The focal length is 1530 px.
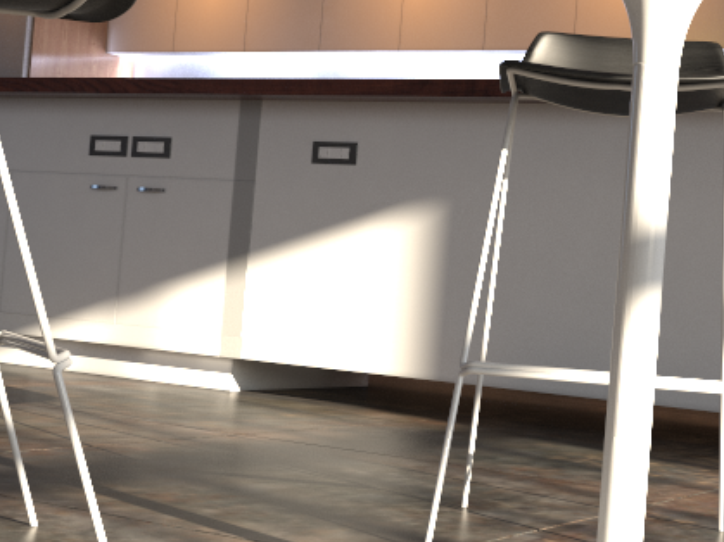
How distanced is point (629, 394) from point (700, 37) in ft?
17.7

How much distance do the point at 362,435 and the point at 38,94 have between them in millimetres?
2036

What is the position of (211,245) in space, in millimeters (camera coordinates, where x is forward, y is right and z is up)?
(4860, -467, 79)

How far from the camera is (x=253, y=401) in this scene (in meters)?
4.54

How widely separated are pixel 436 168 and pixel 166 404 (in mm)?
1012

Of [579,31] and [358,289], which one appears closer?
[358,289]

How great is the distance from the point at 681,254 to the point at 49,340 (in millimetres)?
2520

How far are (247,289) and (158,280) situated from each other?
1.18 ft

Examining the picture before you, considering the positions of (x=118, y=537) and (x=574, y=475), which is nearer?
(x=118, y=537)

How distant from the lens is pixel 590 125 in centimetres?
416

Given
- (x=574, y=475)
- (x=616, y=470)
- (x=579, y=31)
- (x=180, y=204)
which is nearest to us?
(x=616, y=470)

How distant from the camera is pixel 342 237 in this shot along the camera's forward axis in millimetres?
4593

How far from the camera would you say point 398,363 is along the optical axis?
4464mm

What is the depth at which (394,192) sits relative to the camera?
14.8 ft

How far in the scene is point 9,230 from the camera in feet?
17.5

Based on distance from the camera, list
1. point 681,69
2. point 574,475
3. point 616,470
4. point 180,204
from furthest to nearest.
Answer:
1. point 180,204
2. point 574,475
3. point 681,69
4. point 616,470

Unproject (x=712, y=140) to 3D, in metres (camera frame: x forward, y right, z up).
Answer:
(3.96, 0.92, 0.34)

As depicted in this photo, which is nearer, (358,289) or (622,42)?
(622,42)

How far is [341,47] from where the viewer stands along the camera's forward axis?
25.8 feet

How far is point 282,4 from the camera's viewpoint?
8088mm

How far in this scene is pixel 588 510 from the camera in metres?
2.73

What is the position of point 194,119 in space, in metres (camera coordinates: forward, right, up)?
(4.93, -0.53, 0.48)

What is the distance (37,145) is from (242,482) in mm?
2764
